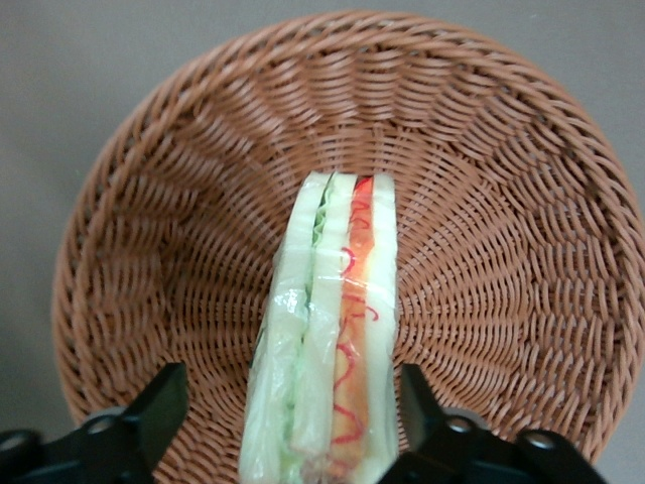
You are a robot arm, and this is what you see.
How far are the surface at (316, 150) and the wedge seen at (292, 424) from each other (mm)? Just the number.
147

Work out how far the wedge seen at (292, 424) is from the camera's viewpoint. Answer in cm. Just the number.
12.2

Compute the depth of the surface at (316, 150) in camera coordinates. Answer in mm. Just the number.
221

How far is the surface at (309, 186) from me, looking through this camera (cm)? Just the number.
20.2

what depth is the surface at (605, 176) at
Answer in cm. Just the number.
18.7

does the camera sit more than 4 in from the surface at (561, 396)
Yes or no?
Yes

